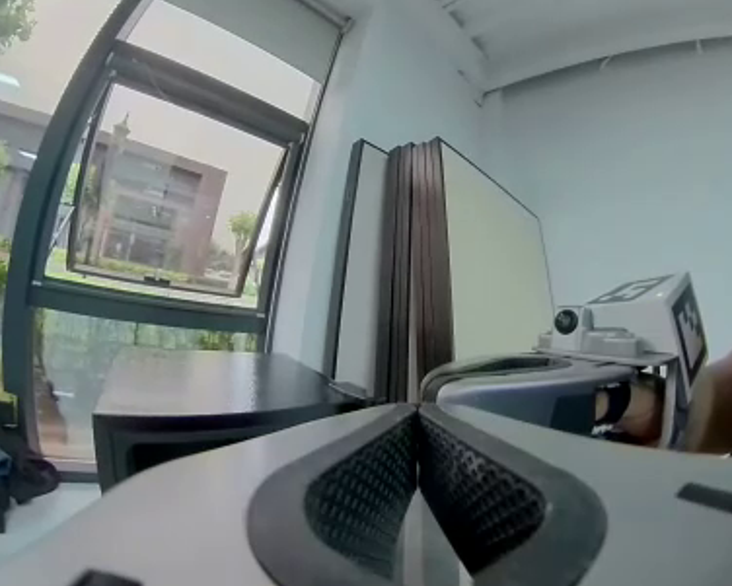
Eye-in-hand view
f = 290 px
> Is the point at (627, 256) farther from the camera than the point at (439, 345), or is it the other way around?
My answer is the point at (627, 256).
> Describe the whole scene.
A gripper with two dark, textured fingertips is in the foreground of a pale-walled room. Behind it are a low black piece of furniture, several tall panels leaning by the wall, and a large window with an open pane looking out on a building and greenery. On the right is another device with a small camera and black-and-white markers on it.
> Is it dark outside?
No, it's daylight.
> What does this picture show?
It shows a close view over a gripper's fingertips in a room with a large window, a low black piece of furniture and some tall upright panels.
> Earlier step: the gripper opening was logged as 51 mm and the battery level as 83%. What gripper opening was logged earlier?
The gripper opening was logged as 51 mm.
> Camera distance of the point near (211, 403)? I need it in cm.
It's 35.8 cm away.
